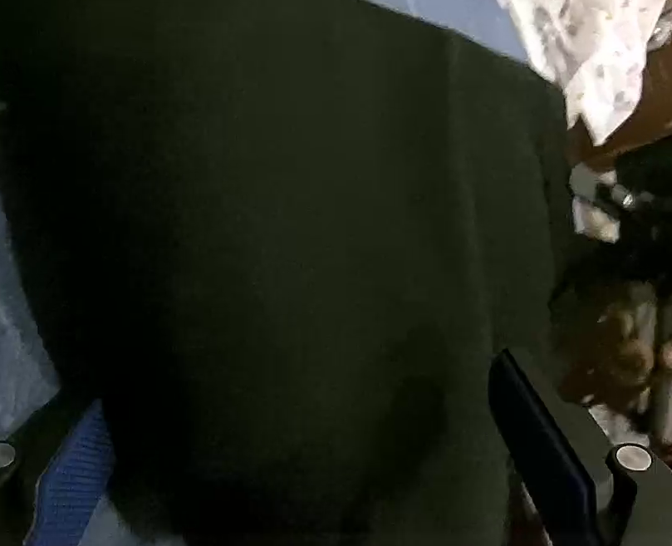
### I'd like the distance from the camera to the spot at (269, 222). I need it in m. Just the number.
0.113

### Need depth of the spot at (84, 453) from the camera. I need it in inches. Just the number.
3.2

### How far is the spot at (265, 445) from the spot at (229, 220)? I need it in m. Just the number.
0.049

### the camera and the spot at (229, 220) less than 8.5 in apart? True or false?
True.

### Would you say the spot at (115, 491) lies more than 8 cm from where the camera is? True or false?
True.

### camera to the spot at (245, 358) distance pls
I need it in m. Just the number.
0.105

